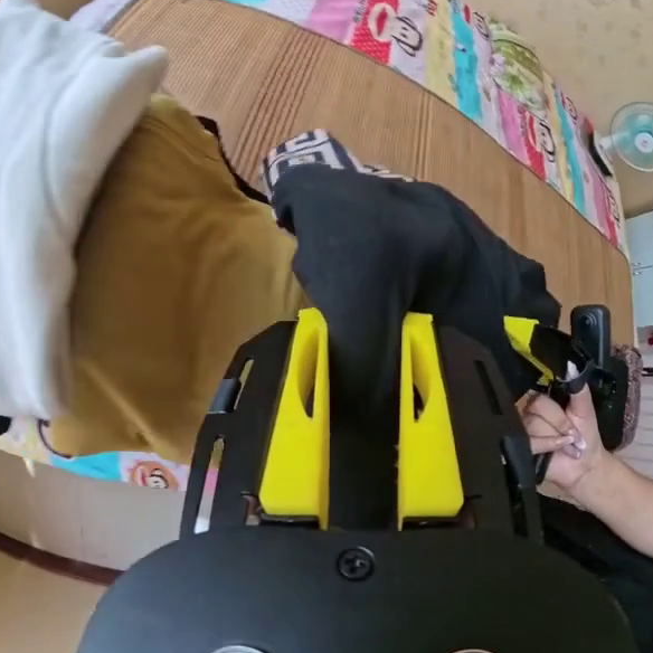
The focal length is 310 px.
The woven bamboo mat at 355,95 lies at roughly 53.6 cm from the camera.
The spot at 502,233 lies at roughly 66.9 cm from the camera.
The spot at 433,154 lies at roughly 59.9 cm from the camera.
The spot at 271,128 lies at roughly 46.9 cm from the camera.
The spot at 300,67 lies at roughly 49.5 cm from the camera.
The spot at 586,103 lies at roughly 98.8 cm from the camera.
